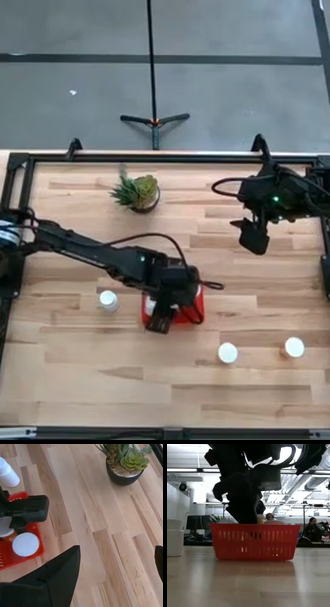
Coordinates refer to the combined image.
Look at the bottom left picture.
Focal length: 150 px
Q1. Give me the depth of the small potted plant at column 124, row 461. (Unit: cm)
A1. Approximately 34.8 centimeters.

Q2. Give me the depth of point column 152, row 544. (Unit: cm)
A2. Approximately 34.8 centimeters.

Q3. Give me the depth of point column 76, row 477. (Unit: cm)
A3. Approximately 42.7 centimeters.

